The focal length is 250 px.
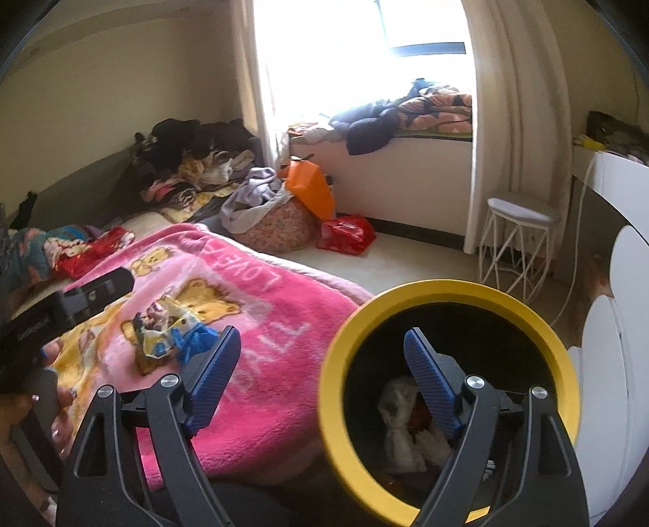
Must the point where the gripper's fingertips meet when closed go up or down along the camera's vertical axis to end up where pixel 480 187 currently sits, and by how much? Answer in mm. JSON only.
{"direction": "up", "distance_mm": 374}

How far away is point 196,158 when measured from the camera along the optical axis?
145.6cm

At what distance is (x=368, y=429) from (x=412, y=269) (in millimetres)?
1061

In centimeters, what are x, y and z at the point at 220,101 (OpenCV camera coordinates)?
(-109.3, -175.7, 205.8)

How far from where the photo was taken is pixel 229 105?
2.000 meters

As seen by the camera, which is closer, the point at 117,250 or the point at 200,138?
the point at 117,250

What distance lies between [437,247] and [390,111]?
837 mm

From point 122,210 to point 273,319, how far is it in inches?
81.88

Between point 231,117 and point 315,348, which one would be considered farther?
point 231,117

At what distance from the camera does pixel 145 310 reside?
1.208 feet

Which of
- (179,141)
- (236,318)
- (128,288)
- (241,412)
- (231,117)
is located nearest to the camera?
(128,288)

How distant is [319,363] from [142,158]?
1.907m

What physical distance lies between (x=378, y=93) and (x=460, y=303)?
5.556ft

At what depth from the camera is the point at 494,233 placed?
31.70 inches

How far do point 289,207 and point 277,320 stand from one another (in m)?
1.222

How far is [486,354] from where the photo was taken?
0.828 feet

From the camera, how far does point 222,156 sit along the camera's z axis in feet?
5.127

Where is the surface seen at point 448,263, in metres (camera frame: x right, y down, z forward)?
(0.677, -0.015, 1.227)

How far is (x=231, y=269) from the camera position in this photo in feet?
1.456

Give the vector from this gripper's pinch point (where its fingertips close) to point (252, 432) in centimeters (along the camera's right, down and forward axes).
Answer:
(-6.7, 11.9, 6.0)

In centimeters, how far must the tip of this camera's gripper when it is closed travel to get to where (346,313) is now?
20.2

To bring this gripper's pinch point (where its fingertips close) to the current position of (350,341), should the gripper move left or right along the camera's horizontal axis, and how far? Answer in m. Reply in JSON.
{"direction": "right", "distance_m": 0.023}

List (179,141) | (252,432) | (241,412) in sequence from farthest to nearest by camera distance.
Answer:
(179,141) > (241,412) > (252,432)

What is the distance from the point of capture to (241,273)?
1.418 ft

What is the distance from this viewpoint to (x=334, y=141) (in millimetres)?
1508

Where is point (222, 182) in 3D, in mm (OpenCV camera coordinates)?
(-726, -605, 1615)

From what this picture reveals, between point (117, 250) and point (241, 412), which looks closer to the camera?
point (241, 412)
